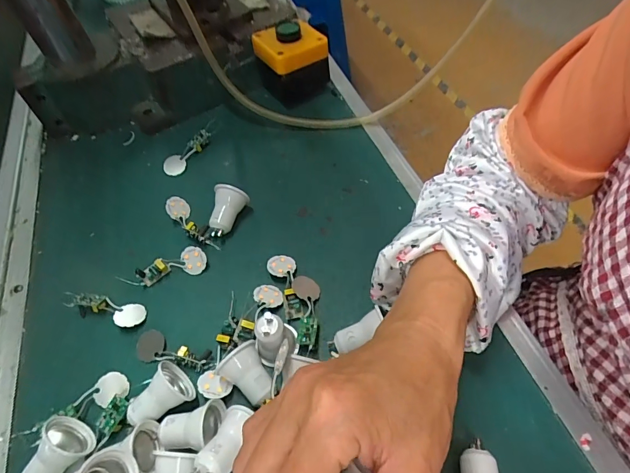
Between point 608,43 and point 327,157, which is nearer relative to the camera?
point 608,43

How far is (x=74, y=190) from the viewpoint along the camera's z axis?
42.5cm

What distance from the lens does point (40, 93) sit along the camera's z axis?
0.440 metres

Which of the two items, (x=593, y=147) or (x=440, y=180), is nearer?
(x=593, y=147)

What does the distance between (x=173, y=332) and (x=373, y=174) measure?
23.9 cm

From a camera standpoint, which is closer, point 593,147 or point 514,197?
point 593,147

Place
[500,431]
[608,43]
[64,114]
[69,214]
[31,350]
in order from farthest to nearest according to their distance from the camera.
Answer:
[64,114] → [69,214] → [31,350] → [500,431] → [608,43]

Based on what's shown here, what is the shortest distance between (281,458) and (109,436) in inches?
7.14

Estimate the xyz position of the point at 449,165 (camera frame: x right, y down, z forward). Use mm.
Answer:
(115, -61, 332)

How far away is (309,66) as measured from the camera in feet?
1.477

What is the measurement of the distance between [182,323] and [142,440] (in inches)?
3.42

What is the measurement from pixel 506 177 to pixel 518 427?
0.170 m

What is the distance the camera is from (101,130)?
478 mm

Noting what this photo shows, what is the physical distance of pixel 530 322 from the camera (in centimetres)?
34.6

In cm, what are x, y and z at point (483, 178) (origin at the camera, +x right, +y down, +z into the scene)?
(12.3, -4.2, 28.1)

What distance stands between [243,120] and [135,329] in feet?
0.888

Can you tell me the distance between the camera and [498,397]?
10.46 inches

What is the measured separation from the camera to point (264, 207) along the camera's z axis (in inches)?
15.11

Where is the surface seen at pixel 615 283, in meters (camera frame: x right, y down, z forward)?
(0.151, 0.024, 0.195)

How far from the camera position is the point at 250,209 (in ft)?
1.253

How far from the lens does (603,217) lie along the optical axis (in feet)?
0.708

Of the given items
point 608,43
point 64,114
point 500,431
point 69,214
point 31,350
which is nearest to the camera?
point 608,43

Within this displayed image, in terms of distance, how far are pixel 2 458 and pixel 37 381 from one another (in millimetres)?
52
